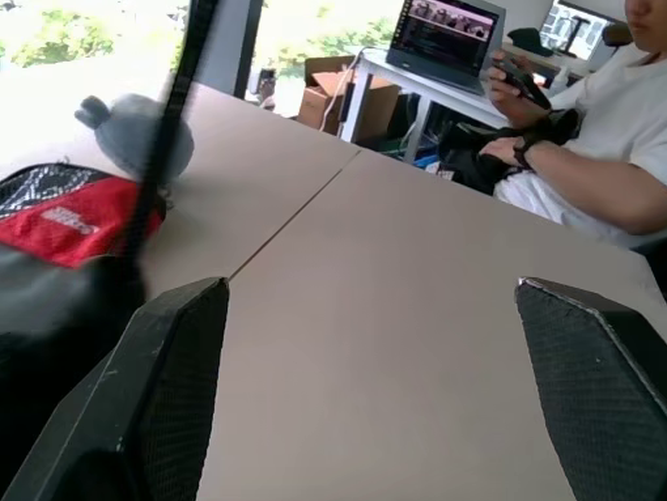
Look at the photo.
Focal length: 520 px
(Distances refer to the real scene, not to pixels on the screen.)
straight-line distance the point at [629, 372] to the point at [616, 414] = 0.6 centimeters
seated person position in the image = [637, 122]
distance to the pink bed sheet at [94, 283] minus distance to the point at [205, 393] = No pink bed sheet in this image
